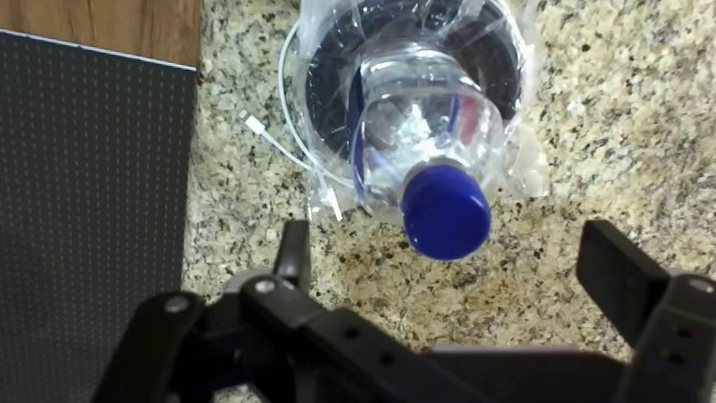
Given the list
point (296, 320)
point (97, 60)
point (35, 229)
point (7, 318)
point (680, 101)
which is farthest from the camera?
point (7, 318)

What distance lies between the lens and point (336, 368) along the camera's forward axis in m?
0.09

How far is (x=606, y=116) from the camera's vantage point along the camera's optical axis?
344mm

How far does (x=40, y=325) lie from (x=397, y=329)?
151.2 centimetres

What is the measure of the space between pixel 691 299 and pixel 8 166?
1525mm

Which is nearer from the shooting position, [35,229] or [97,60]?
[97,60]

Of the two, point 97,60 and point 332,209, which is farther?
point 97,60

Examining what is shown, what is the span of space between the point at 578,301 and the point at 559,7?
0.784ft

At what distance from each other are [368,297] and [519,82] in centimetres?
20.6

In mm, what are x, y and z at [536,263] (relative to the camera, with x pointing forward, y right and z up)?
(400, 142, -50)

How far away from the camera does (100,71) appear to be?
1166mm

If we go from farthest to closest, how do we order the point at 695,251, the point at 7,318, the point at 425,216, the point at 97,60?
the point at 7,318
the point at 97,60
the point at 695,251
the point at 425,216

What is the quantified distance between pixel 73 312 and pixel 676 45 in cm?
165.1

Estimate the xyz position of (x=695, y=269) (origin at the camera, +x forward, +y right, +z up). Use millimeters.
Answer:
(405, 272, -55)

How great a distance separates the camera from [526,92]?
12.31 inches

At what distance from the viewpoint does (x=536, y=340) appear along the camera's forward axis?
0.44 meters

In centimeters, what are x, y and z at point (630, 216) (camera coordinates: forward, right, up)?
(38.1, 20.7, -1.1)

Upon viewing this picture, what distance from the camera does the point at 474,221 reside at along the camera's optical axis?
0.17 metres

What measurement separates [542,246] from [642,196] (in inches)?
3.17

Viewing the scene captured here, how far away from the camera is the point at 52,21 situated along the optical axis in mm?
1115

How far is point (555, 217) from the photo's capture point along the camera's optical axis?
38.0 cm

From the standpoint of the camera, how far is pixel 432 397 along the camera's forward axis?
74 millimetres

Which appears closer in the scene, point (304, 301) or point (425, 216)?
point (304, 301)
